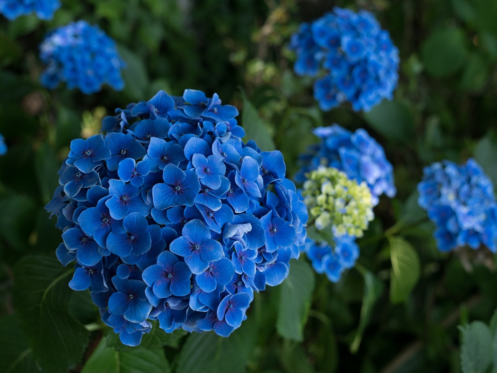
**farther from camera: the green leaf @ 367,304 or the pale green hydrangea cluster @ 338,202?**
green leaf

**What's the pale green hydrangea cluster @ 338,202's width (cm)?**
6.6

